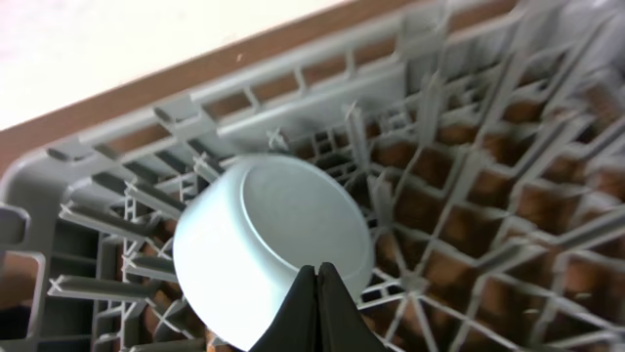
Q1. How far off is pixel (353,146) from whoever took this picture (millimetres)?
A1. Estimated at 240 millimetres.

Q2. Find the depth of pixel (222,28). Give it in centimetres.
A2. The depth is 38.4 centimetres.

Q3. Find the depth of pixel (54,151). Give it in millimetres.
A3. The depth is 247 millimetres.

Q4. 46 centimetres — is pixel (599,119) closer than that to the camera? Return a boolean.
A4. True

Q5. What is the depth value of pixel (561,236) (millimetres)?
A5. I'd say 202 millimetres.

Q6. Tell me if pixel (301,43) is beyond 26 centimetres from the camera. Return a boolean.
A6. True

